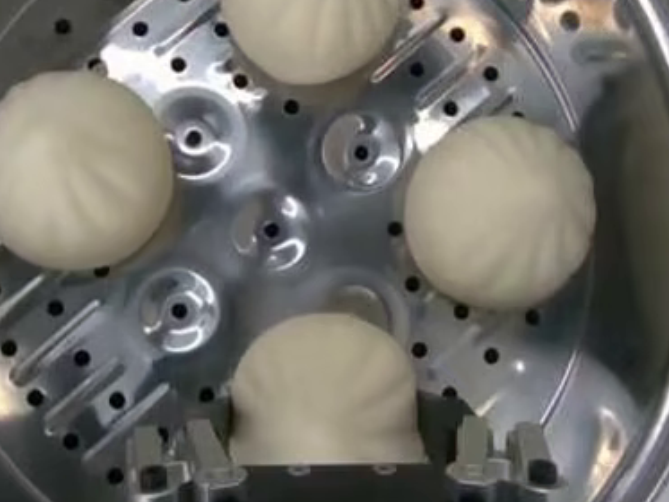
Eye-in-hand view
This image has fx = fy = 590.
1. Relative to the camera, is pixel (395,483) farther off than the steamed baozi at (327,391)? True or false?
False.
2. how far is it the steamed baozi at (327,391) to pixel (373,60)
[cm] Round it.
Approximately 14 cm.
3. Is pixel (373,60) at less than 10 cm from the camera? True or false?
False.
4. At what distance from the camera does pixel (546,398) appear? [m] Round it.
Approximately 0.25 m.
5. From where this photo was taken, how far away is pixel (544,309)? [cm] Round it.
Approximately 24 cm.
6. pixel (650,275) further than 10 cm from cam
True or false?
True.
